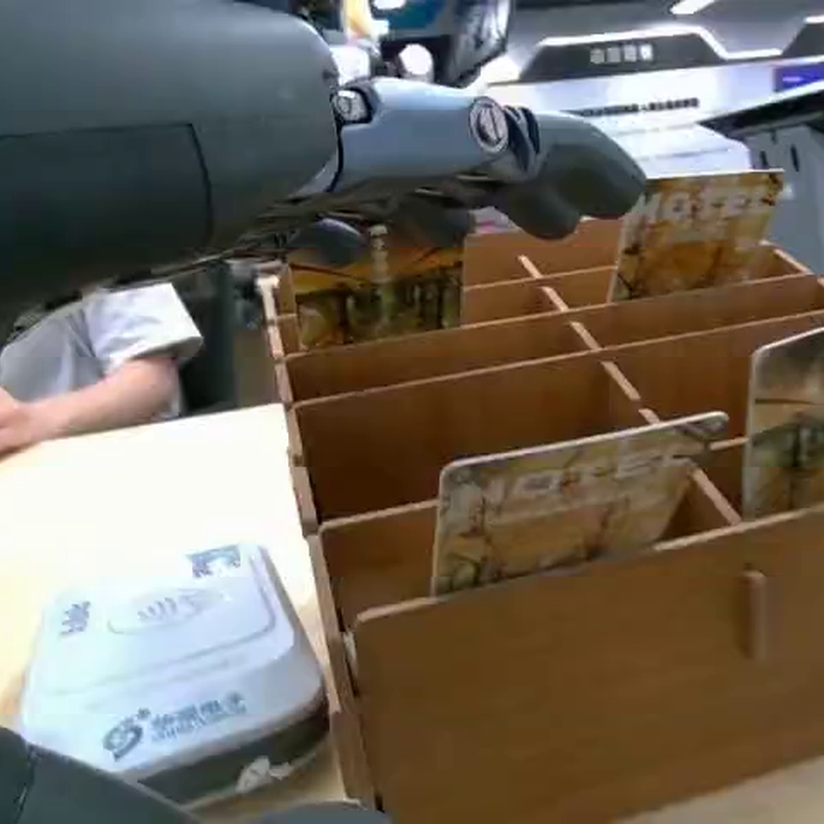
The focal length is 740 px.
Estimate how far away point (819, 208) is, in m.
1.268
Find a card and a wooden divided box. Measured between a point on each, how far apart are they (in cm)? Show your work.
Card: pixel (558, 505), depth ≈ 14.1 cm
Wooden divided box: pixel (577, 694), depth ≈ 16.9 cm
Offset across the image ≈ 4.8 cm
Depth offset = 16.9 - 14.1 = 2.8 cm
Straight-line distance = √(offset across the image² + depth offset²) = √(4.8² + 2.8²) = 5.6 cm
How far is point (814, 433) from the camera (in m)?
0.184
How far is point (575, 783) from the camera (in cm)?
17.4
